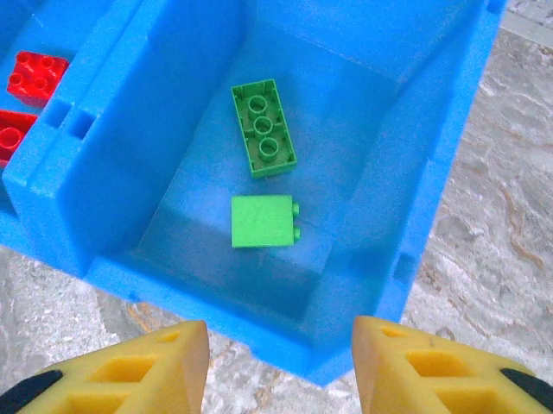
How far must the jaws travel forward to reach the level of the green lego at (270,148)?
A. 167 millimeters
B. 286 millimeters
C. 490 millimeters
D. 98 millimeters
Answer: A. 167 millimeters
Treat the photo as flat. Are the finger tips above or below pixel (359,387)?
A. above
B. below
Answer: A. above
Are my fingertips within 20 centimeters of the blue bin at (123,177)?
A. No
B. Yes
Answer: B. Yes
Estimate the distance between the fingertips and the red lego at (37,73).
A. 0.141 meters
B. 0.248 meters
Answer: B. 0.248 meters
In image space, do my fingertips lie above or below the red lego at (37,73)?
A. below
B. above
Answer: A. below
